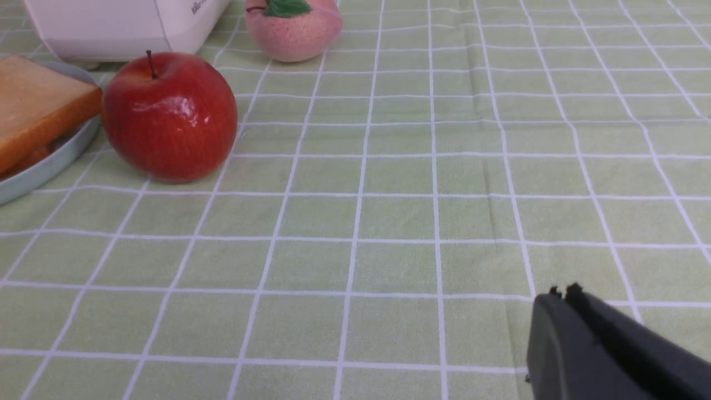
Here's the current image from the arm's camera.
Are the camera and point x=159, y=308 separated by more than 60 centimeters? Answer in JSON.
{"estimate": false}

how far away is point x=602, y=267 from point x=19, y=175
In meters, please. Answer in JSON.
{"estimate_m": 0.352}

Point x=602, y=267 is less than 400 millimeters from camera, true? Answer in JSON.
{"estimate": true}

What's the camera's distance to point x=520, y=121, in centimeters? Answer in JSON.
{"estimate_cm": 36.4}

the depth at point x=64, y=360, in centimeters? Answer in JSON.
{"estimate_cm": 24.6}

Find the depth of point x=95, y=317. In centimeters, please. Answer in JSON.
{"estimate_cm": 26.3}

